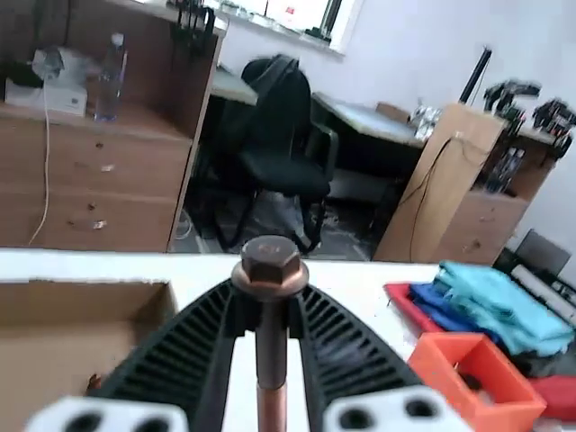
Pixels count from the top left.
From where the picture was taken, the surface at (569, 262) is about 2.45 meters away.
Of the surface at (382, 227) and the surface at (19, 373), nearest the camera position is the surface at (19, 373).
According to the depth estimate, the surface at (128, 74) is 1.71 meters from the camera.
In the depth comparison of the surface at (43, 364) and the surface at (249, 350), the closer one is the surface at (43, 364).
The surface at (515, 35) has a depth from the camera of 2.92 meters.
